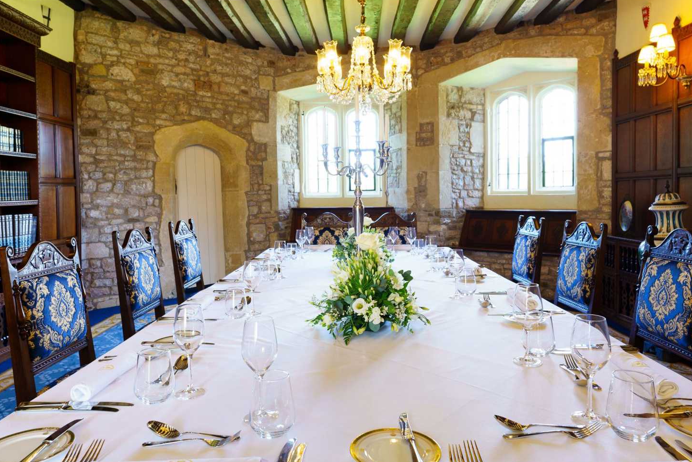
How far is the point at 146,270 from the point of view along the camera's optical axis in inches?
94.5

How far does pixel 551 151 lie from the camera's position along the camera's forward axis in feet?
19.1

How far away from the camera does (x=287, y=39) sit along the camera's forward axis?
565 centimetres

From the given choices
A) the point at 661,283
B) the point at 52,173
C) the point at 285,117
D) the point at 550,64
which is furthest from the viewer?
the point at 285,117

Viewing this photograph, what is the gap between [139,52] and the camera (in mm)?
5114

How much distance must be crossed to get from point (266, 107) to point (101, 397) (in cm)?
535

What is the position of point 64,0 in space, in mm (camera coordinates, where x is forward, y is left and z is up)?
(4264, 2627, 2154)

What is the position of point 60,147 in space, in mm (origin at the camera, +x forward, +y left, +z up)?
(4494, 2771, 818)

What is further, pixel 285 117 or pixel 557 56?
pixel 285 117

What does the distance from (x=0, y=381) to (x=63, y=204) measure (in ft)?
6.36

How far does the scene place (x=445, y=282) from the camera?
8.24 feet

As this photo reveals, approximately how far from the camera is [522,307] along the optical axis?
1.48 meters

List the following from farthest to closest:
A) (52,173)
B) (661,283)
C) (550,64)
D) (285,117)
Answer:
1. (285,117)
2. (550,64)
3. (52,173)
4. (661,283)

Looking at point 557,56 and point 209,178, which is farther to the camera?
point 209,178

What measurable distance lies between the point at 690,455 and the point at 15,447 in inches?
49.6

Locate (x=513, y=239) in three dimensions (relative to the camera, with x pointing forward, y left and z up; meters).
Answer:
(5.76, -2.08, -0.10)

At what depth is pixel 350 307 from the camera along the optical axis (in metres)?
1.51

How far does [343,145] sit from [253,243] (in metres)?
2.00

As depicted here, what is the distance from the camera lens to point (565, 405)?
3.53 feet

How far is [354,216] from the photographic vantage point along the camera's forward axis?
3.29 metres

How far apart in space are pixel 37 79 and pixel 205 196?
223 cm

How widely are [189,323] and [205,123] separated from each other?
15.9 ft

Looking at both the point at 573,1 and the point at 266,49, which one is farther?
the point at 266,49
